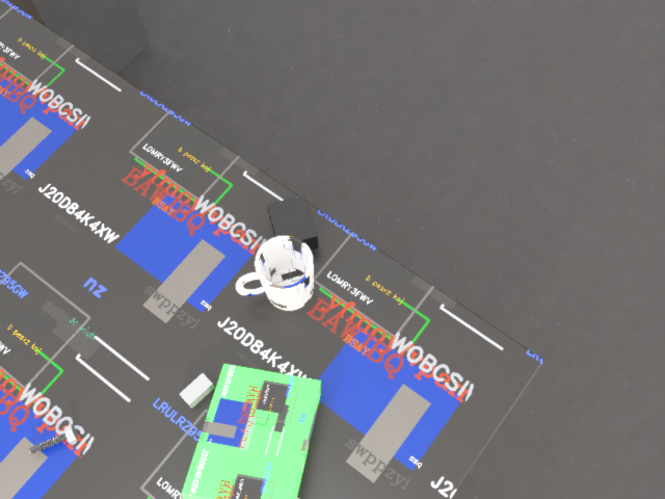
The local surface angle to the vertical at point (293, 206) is 90°.
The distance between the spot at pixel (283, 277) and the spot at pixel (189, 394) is 21.9 centimetres.
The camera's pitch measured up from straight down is 24°.
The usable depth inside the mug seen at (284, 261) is 9.4 centimetres.
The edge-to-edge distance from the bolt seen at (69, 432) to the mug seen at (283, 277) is 28.9 centimetres.
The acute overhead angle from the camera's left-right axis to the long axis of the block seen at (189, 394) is 44°.
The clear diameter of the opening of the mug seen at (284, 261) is 7.0 centimetres.
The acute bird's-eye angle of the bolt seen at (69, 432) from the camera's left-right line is 24°.
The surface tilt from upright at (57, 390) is 90°.
